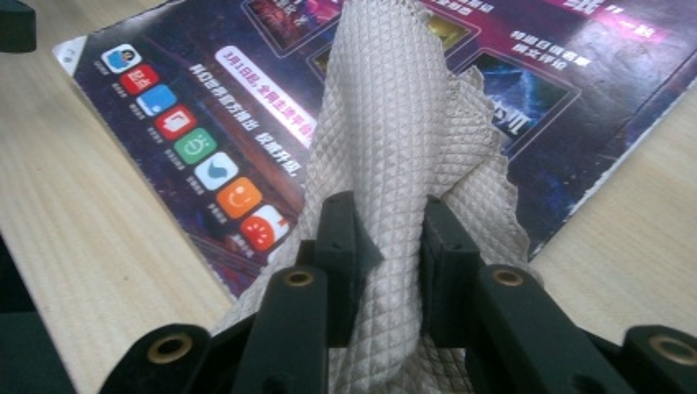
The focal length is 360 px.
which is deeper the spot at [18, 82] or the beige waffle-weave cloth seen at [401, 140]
spot at [18, 82]
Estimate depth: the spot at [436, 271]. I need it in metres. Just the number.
0.070
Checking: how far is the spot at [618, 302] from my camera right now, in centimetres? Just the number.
10.7
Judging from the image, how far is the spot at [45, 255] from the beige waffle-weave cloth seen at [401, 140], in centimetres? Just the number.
13.1
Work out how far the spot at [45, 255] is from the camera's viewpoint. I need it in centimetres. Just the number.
12.5
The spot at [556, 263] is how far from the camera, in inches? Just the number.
4.4
